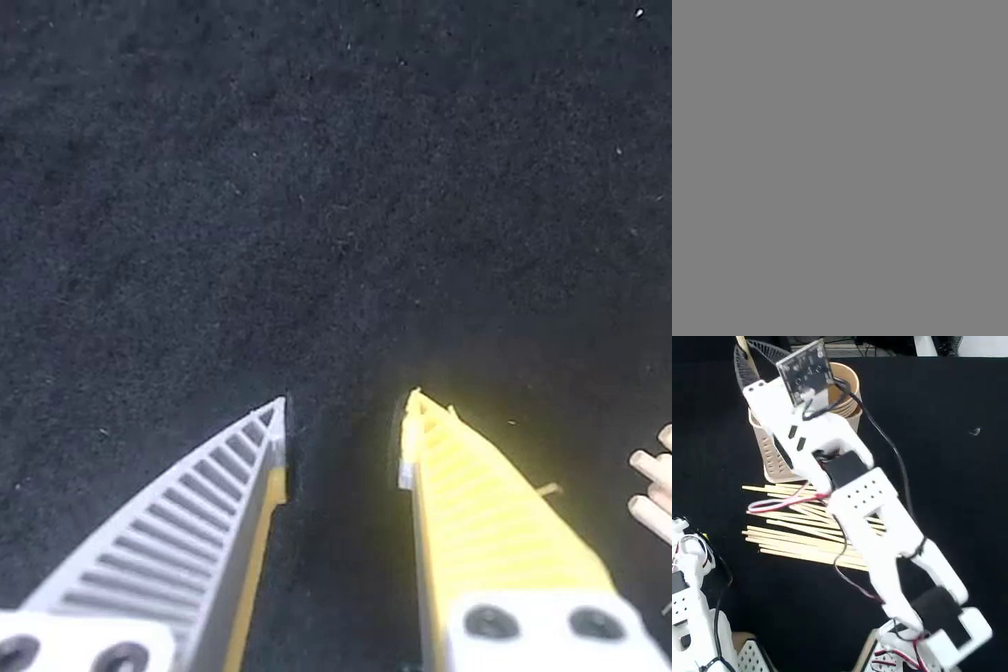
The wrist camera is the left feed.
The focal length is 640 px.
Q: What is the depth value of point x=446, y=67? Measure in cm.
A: The camera is 16.7 centimetres from point x=446, y=67.
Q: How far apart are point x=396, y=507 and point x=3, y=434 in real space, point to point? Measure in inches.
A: My estimate is 3.7 inches.
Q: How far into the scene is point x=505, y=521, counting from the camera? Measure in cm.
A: Close to 9.4 centimetres.
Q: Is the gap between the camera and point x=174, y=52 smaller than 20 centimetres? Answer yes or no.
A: Yes
